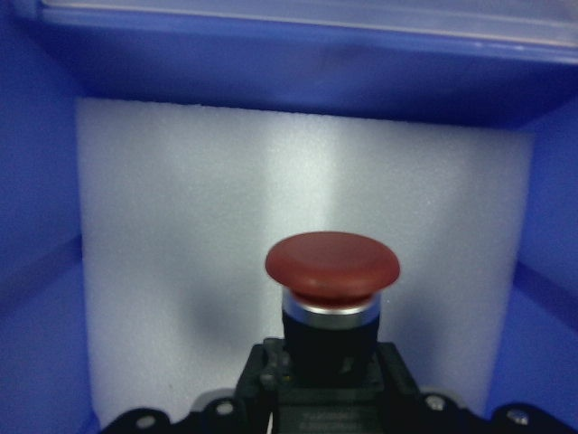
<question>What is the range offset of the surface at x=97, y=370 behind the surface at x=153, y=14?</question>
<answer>6.6 centimeters</answer>
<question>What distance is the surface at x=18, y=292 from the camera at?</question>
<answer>13.2 centimeters</answer>
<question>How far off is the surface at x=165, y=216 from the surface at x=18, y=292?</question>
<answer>5.6 centimeters</answer>
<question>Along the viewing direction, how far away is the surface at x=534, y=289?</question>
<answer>16.0 centimeters</answer>
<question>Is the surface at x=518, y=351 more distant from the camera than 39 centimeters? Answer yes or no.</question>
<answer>No</answer>
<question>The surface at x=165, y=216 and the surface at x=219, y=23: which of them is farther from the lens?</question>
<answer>The surface at x=165, y=216</answer>
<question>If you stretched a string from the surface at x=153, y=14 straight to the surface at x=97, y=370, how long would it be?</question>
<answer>14.7 centimeters</answer>
